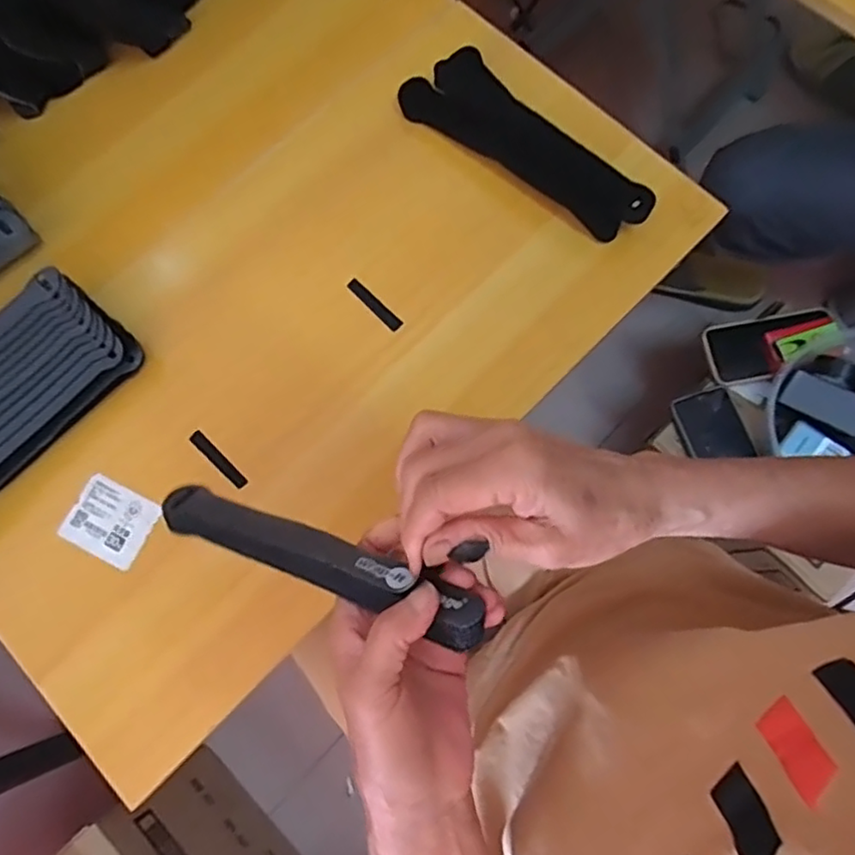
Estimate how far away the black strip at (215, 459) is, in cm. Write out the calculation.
Endpoints: (192, 433), (245, 486)
Actual size ≈ 5.4 cm
Apparent size = √((245 - 192)² + (486 - 433)²) = 75 px
Focal length ≈ 620 px
Depth = focal length · actual size / apparent size = 620 · 5.4 / 75 = 44.6 cm
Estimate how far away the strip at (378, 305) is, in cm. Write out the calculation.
Endpoints: (349, 280), (399, 328)
Actual size ≈ 5.3 cm
Apparent size = √((399 - 349)² + (328 - 280)²) = 69 px
Depth = focal length · actual size / apparent size = 620 · 5.3 / 69 = 47.6 cm
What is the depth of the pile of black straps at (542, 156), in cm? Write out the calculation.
Endpoints: (409, 78), (641, 223)
Actual size ≈ 21.3 cm
Apparent size = √((641 - 409)² + (223 - 78)²) = 274 px
Depth = focal length · actual size / apparent size = 620 · 21.3 / 274 = 48.2 cm
